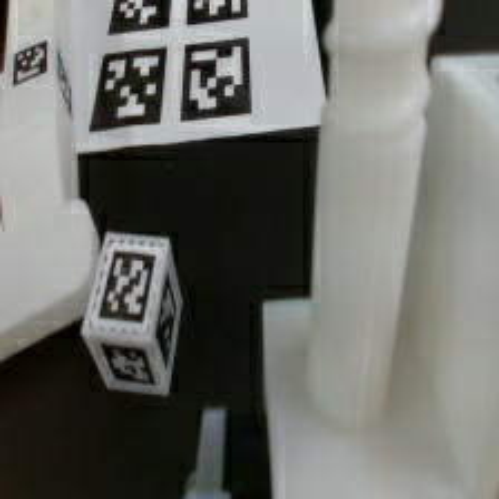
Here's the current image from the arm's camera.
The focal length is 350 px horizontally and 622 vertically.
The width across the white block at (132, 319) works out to 4 cm.
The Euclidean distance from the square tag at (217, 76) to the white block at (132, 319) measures 13 cm.
